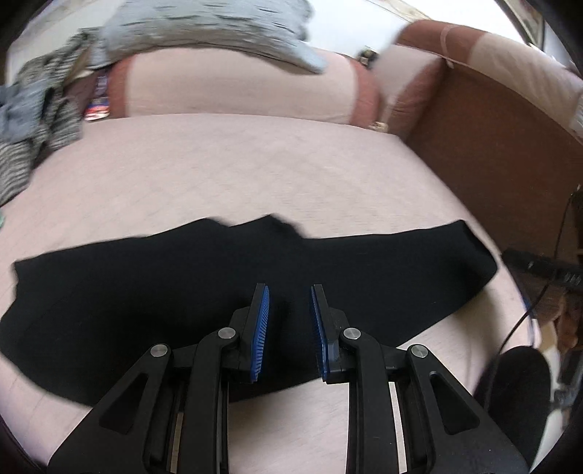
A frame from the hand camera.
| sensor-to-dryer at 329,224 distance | Not in this picture. |
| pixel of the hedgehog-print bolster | Hedgehog-print bolster not found. |
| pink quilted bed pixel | 254,175 |
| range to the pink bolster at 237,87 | 45.8 centimeters. |
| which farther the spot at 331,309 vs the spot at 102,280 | The spot at 102,280. |
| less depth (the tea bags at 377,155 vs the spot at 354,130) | Not in view. |
